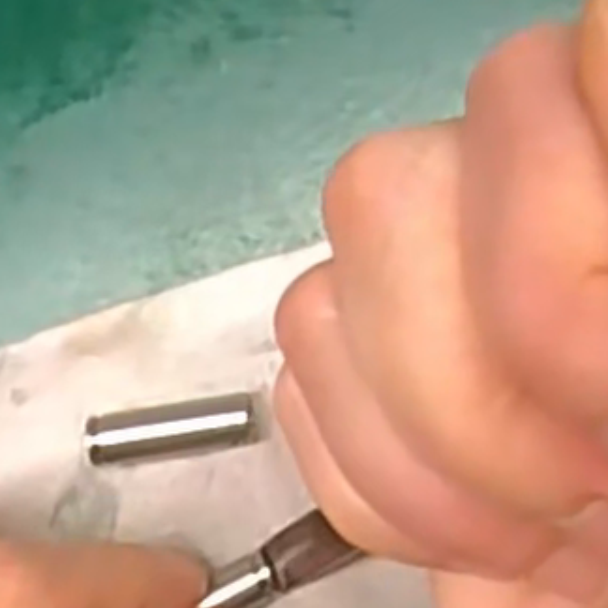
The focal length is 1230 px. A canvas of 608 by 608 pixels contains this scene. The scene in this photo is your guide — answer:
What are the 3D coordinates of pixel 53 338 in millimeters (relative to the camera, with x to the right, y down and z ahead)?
(-38, 5, 194)

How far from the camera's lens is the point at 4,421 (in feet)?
0.64

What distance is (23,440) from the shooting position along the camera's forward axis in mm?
195

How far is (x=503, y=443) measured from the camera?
0.361 ft

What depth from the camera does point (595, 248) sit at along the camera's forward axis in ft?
0.31

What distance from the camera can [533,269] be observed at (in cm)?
9.8

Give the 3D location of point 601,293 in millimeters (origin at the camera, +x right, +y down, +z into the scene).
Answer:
(23, -1, 96)

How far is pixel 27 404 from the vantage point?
0.20 m

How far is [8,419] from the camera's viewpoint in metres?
0.20

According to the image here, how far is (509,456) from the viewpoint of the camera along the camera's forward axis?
0.11 metres

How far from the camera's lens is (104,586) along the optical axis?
0.16m
